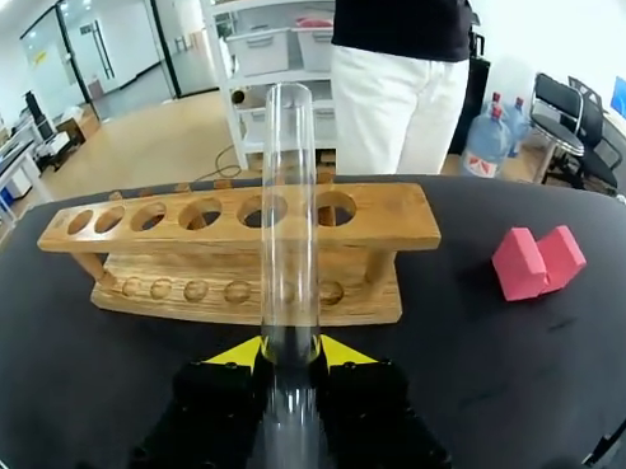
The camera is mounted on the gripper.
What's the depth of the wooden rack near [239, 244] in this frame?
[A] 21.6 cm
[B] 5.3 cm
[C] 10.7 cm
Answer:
C
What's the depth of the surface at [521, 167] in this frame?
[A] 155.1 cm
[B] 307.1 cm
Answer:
A
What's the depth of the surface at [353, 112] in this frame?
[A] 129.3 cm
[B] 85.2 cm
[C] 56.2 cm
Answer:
C
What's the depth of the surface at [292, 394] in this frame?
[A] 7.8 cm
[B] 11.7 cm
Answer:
A
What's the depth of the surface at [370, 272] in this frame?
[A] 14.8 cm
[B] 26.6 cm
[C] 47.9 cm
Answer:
A
